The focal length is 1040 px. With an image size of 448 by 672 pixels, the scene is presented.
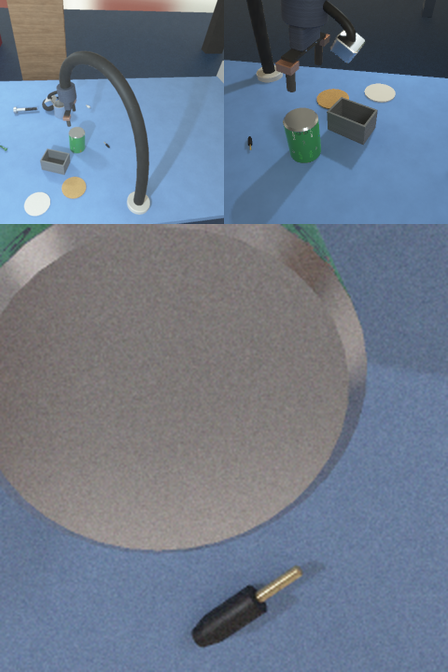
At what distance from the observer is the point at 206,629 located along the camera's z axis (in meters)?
0.35

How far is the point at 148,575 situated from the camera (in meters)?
0.35

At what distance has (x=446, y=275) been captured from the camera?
0.979 ft

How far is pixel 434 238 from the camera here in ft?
0.96

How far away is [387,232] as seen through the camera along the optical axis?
29.0 centimetres

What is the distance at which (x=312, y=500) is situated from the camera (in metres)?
0.34

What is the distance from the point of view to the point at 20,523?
331mm
